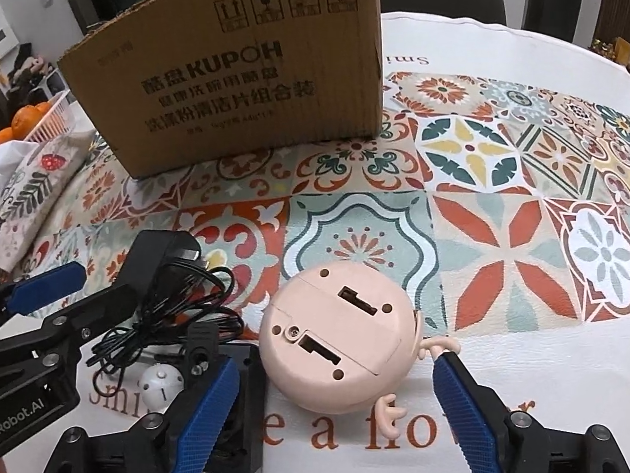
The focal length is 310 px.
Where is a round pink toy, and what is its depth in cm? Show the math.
Location: (342, 341)
Opposite edges: (305, 408), (395, 283)
Size in pixels = sqrt((395 - 305)**2 + (408 - 283)**2) = 154 px
Real size ~ 6.4 cm
Depth = focal length * real size / size in pixels = 310 * 6.4 / 154 = 12.9 cm
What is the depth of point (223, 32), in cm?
13.3
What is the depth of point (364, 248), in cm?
17.9
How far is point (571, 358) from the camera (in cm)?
13.2
